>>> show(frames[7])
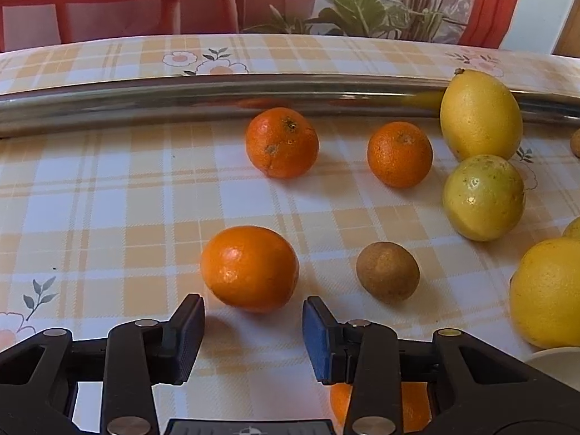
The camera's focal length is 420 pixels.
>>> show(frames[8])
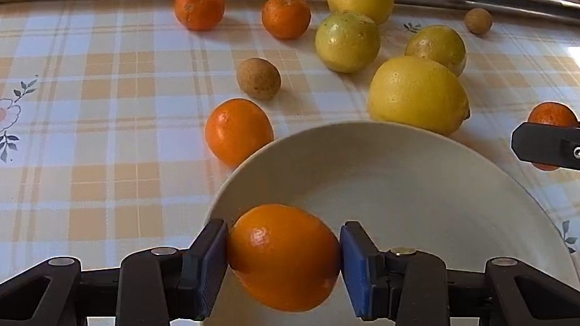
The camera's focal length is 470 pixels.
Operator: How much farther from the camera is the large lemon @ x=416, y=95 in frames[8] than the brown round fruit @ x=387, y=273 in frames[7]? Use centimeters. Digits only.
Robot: 10.0
